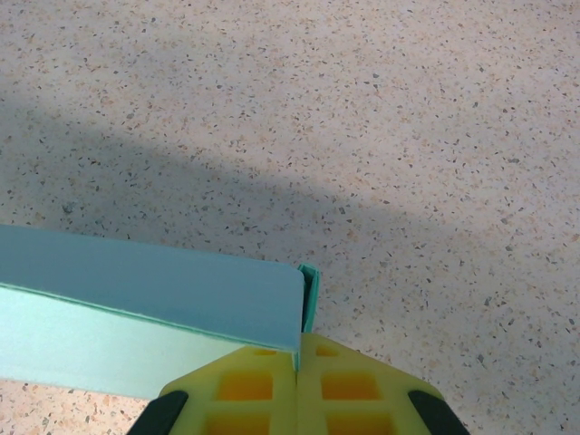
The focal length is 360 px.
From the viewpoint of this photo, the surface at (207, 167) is 22.6 centimeters away.
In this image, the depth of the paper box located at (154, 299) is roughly 8.4 centimeters.
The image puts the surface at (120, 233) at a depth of 21.1 centimeters.
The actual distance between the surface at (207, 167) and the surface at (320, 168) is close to 7.2 centimeters.
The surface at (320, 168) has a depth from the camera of 22.7 centimeters.
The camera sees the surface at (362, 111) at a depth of 24.1 centimeters.
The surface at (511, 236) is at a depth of 21.5 centimeters.
